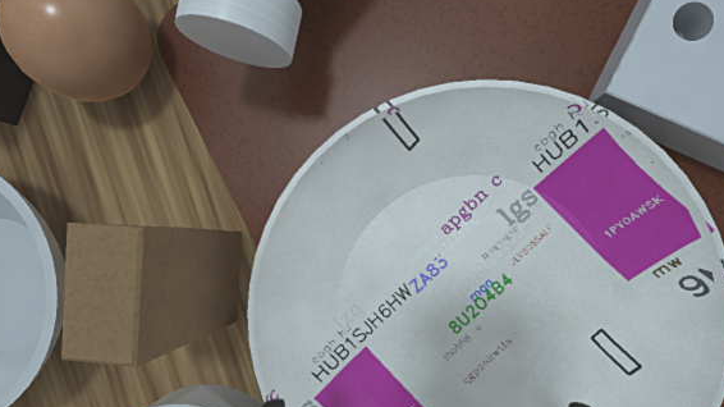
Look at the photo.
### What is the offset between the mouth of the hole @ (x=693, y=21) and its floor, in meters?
about 0.014 m

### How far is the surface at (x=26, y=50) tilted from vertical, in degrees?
about 53 deg

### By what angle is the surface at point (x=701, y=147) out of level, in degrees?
about 90 deg

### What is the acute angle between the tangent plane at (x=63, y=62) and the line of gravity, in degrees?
about 40 deg

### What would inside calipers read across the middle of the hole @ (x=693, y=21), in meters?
about 0.011 m

